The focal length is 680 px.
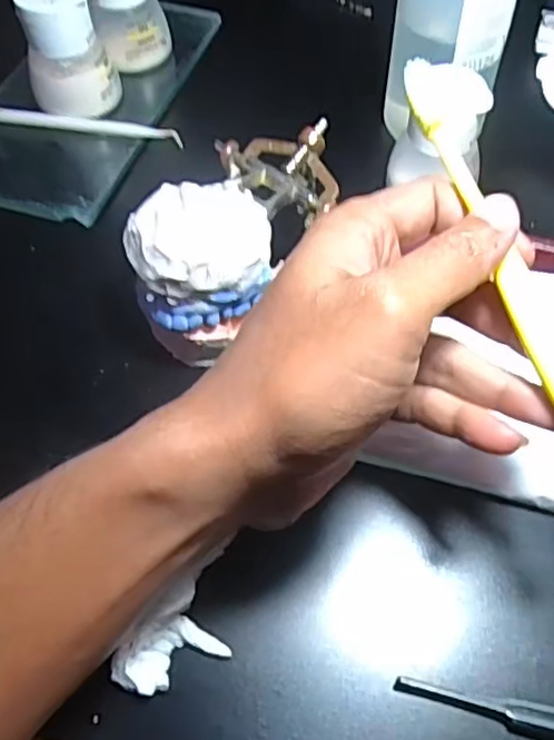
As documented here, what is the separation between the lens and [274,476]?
202 millimetres

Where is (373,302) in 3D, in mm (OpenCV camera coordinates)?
(27, -19, 188)

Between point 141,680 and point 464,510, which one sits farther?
point 464,510

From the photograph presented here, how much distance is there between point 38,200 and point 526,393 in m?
0.29

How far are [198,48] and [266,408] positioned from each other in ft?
1.12

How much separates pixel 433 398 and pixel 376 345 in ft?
0.20

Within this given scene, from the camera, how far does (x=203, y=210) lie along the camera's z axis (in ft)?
0.96

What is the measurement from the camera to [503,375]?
0.22 m

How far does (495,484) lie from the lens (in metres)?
0.28

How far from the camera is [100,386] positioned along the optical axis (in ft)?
1.07

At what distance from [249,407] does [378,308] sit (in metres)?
0.05

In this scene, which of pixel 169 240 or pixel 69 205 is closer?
pixel 169 240

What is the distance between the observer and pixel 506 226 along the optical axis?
21.3 centimetres

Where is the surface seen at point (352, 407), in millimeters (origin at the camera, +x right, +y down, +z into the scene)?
(21, 11, 190)

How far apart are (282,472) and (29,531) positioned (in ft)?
0.24

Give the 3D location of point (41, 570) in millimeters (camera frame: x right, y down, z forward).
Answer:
(-67, 57, 194)

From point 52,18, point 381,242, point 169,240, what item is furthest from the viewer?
point 52,18

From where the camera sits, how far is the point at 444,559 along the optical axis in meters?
0.27

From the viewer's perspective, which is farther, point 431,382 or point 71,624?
point 431,382

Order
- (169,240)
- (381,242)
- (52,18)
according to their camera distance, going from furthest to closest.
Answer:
(52,18) → (169,240) → (381,242)

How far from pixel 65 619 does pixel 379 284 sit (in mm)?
133

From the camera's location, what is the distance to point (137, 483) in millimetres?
196

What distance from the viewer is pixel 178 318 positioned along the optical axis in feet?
0.98
